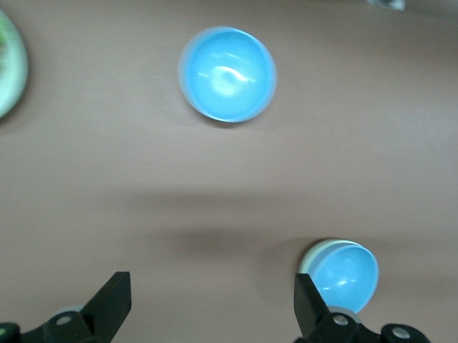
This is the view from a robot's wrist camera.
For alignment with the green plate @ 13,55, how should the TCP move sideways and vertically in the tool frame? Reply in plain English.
304 millimeters to the left and 213 millimeters up in the end effector's frame.
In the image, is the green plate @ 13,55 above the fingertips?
Yes.
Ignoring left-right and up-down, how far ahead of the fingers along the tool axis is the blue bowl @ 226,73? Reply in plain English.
The blue bowl @ 226,73: 299 millimeters.
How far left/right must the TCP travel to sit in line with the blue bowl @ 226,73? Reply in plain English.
Roughly 2 millimeters to the right.
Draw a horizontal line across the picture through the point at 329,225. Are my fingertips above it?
No.
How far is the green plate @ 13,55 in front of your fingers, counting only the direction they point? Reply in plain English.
Close to 251 millimeters.
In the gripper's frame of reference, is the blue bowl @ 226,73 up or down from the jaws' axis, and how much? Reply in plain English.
Moving 200 millimeters up aligns it.
